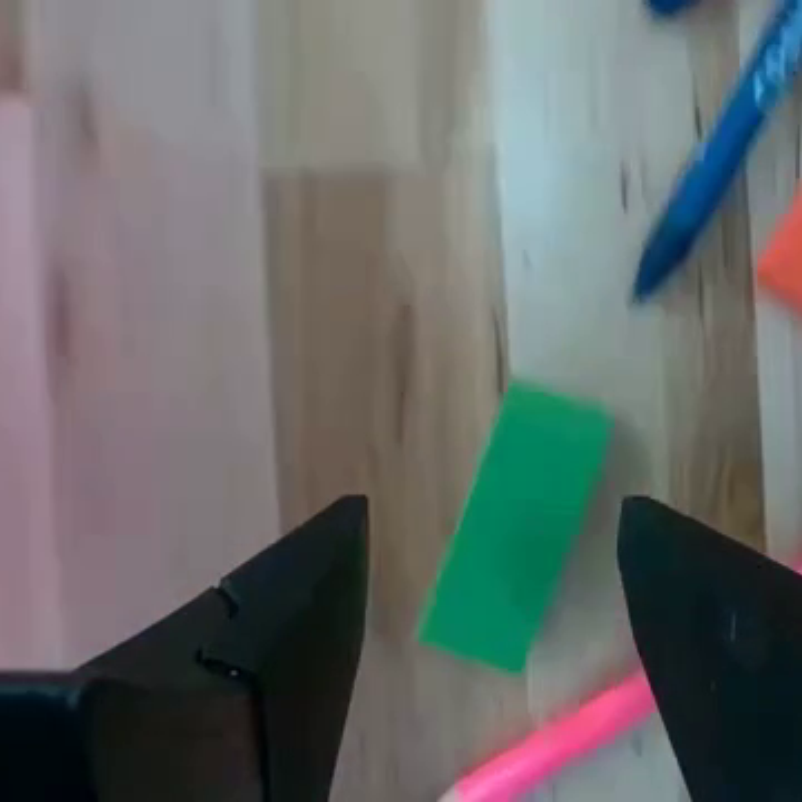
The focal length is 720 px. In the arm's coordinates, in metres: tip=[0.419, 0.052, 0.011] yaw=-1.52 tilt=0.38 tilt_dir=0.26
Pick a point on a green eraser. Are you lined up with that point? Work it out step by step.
Green eraser: pixel (533, 488)
Going straight down, the gripper lands at: (507, 518)
Offset right in the picture ≈ 0.004 m
Offset up in the picture ≈ 0.006 m
Picture right, in the arm's axes = (cos(yaw), sin(yaw)) = (cos(-1.52), sin(-1.52)) = (0.051, -0.999)
Picture up, in the arm's axes = (-sin(yaw), cos(yaw)) = (0.999, 0.051)
Move = offset right × picture right + offset up × picture up = 0.004 × (0.051, -0.999) + 0.006 × (0.999, 0.051) = (0.006, -0.004) m
Target = tip + move = (0.419, 0.052) + (0.006, -0.004) = (0.425, 0.048) m
Length of the move = √(0.006² + (-0.004)²) = 0.007 m
Lined up (within 0.02 m)? 0.007 < 0.02, so yes
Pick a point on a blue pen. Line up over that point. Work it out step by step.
Blue pen: pixel (671, 237)
Going straight down, the gripper lands at: (507, 518)
Offset right in the picture ≈ 0.029 m
Offset up in the picture ≈ 0.050 m
Picture right, in the arm's axes = (cos(yaw), sin(yaw)) = (cos(-1.52), sin(-1.52)) = (0.051, -0.999)
Picture up, in the arm's axes = (-sin(yaw), cos(yaw)) = (0.999, 0.051)
Move = offset right × picture right + offset up × picture up = 0.029 × (0.051, -0.999) + 0.050 × (0.999, 0.051) = (0.051, -0.026) m
Target = tip + move = (0.419, 0.052) + (0.051, -0.026) = (0.470, 0.026) m
Length of the move = √(0.051² + (-0.026)²) = 0.057 m
Already lined up (within 0.02 m)? 0.057 ≥ 0.02, so no
